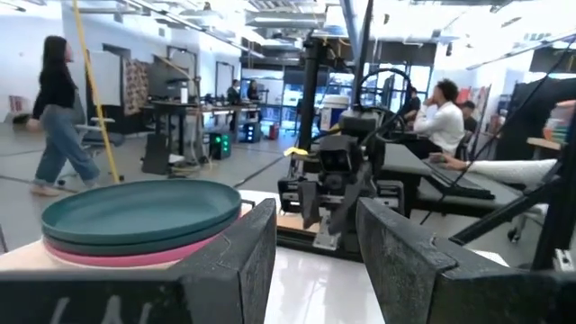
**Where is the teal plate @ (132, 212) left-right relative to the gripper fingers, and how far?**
208 mm left

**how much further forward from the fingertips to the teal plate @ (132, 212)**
222 mm

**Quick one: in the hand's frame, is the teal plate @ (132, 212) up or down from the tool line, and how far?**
124 mm down

